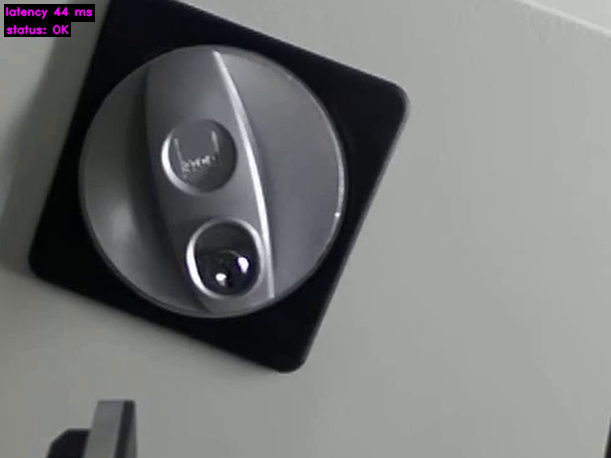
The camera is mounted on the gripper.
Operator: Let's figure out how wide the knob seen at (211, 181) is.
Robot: 8.3cm
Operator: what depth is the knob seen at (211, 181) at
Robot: 25.8cm
